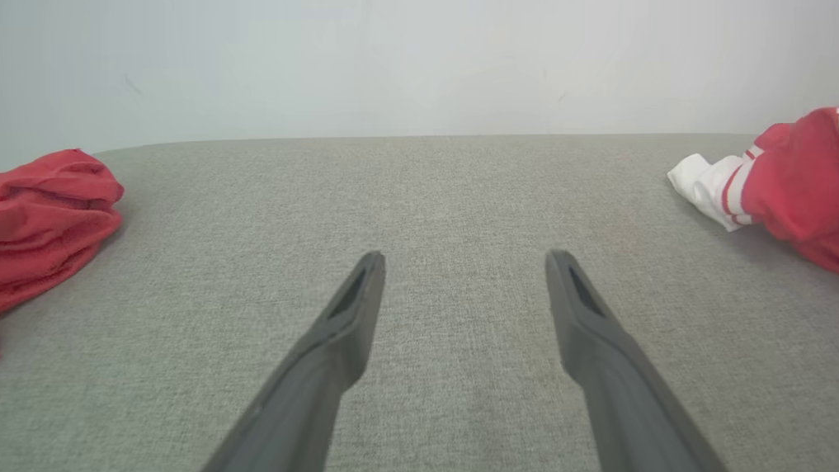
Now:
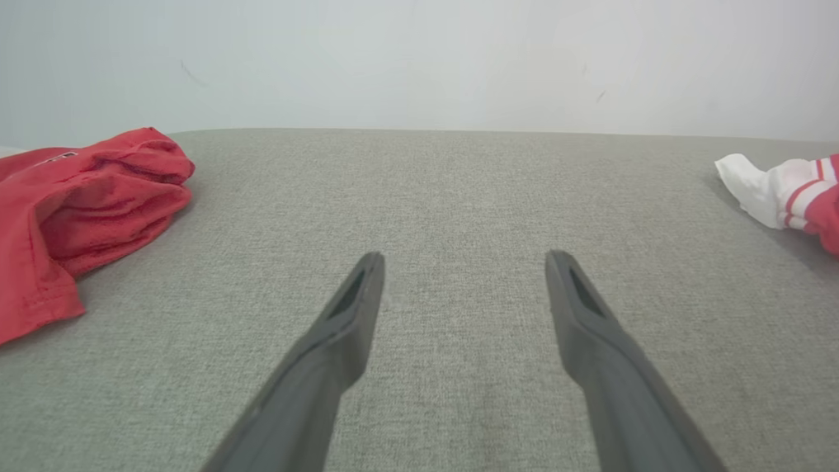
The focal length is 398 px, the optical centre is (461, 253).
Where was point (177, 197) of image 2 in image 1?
[103, 224]
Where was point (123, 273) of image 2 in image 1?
[41, 311]
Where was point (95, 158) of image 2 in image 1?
[7, 186]
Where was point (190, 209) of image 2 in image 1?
[120, 235]
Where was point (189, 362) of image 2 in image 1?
[107, 410]
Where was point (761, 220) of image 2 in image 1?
[718, 220]
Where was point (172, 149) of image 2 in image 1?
[99, 171]
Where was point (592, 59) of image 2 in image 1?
[551, 58]
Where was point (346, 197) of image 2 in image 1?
[290, 214]
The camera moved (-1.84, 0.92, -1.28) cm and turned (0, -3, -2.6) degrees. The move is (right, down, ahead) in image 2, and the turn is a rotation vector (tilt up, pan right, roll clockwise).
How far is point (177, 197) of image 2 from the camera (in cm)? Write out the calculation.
Match in image 1: (103, 224)
Lens distortion: too large to triangulate
Depth by eye ≈ 26.9 cm
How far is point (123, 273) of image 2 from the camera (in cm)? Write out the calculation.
Match in image 1: (41, 311)
Lens distortion: too large to triangulate
Depth by eye ≈ 23.2 cm
